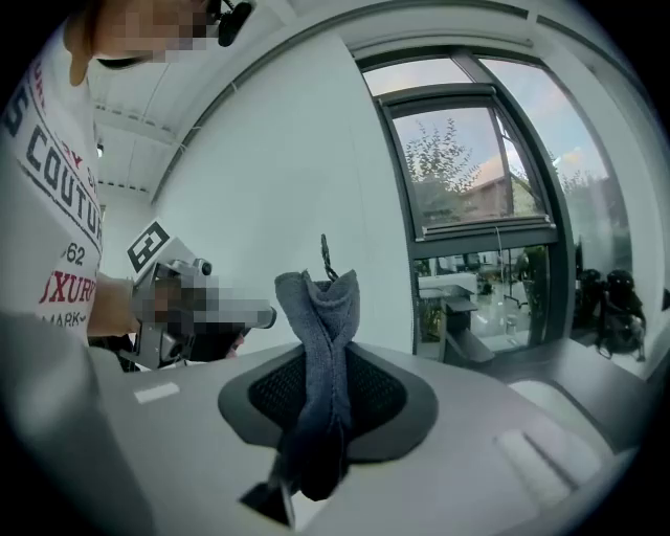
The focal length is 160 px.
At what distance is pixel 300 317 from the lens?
0.318 ft

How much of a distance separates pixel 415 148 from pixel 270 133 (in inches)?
28.21

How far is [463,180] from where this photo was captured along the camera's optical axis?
1.817 feet

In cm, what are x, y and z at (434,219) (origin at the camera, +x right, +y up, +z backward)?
(45.9, 19.7, -61.3)

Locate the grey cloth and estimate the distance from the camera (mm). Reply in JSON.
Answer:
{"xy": [319, 357], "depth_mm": 91}

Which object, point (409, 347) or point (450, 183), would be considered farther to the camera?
point (450, 183)

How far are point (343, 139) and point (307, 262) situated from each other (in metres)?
0.423

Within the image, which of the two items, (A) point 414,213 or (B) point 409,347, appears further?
(A) point 414,213

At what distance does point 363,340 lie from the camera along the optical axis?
1.349ft

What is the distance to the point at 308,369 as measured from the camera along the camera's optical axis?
0.090 m

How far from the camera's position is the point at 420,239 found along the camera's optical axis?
0.597 metres

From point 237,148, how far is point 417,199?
1.009 metres

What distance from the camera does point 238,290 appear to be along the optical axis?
656 mm

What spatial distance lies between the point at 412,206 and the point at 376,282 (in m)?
0.424

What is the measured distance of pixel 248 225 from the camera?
62.9cm

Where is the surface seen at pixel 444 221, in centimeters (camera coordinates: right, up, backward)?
(49.6, 18.5, -59.4)

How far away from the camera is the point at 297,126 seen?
1.744 feet
